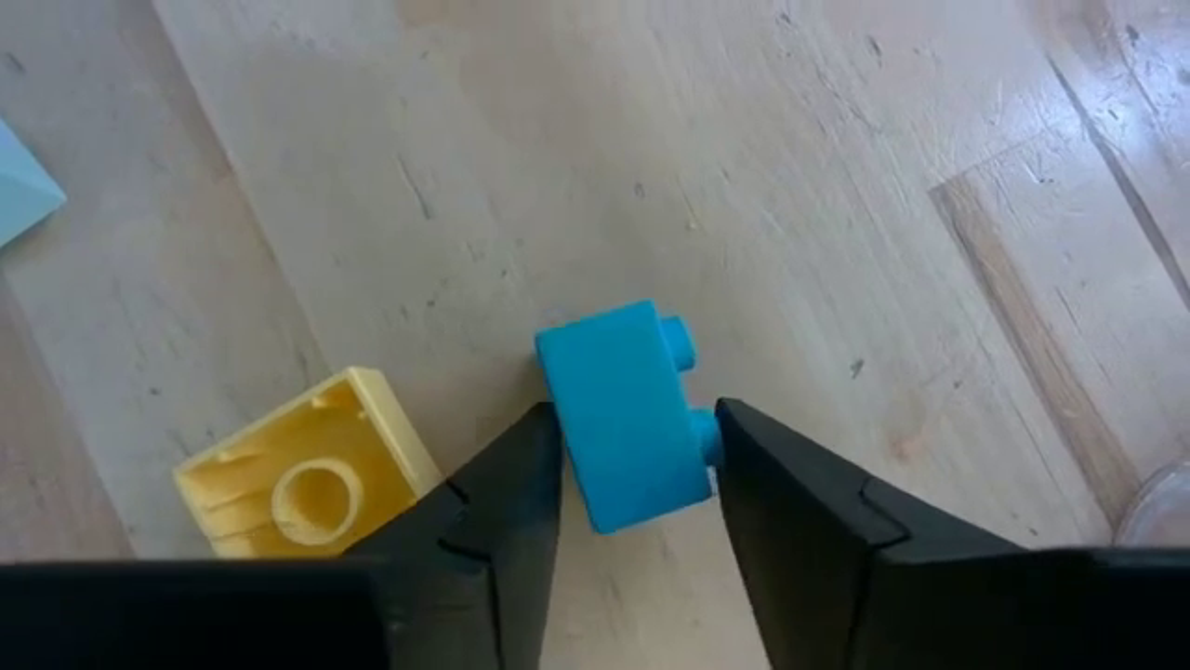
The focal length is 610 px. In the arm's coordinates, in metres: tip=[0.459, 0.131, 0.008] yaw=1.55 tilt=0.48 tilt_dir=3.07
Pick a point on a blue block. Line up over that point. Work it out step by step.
Blue block: pixel (625, 417)
Going straight down, the gripper lands at: (650, 437)
Error right in the picture ≈ -0.005 m
Error up in the picture ≈ 0.004 m
Picture right, in the arm's axes = (cos(yaw), sin(yaw)) = (cos(1.55), sin(1.55)) = (0.021, 1.000)
Picture up, in the arm's axes = (-sin(yaw), cos(yaw)) = (-1.000, 0.021)
Move = error right * picture right + error up * picture up = -0.005 * (0.021, 1.000) + 0.004 * (-1.000, 0.021) = (-0.004, -0.005) m
Goal = tip + move = (0.459, 0.131) + (-0.004, -0.005) = (0.455, 0.126) m
Length of the move = sqrt((-0.004)^2 + (-0.005)^2) = 0.006 m
Lined up before the move (within 0.02 m)? 0.006 < 0.02, so yes
